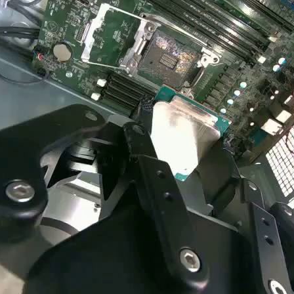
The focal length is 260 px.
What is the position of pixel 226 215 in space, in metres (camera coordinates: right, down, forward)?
(0.032, 0.028, 0.103)

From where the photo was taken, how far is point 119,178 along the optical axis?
0.326 feet

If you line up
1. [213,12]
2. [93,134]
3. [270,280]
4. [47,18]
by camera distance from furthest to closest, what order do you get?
[47,18], [213,12], [93,134], [270,280]

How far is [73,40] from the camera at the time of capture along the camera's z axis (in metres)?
0.301

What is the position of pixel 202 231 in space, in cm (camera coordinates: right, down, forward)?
(1.7, 2.6, 8.1)

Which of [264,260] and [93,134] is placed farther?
[93,134]

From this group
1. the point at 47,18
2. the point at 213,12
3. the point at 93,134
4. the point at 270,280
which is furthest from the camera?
the point at 47,18

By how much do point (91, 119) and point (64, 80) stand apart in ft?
0.826

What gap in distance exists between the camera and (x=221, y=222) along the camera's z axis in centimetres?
8.9

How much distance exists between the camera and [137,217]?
7.6cm

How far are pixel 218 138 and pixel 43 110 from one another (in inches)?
8.14

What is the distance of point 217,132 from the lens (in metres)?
0.147

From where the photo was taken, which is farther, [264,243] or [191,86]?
[191,86]

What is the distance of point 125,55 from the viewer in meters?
0.299

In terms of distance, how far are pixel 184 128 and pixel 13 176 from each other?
95 mm

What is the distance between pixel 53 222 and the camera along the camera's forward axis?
37.7 cm

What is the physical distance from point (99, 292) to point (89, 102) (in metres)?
0.300

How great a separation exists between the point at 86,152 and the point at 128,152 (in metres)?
0.021

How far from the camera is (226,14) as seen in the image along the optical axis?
268 mm

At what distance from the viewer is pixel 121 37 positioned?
294 millimetres

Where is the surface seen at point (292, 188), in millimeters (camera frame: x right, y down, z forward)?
(153, 44, 263)
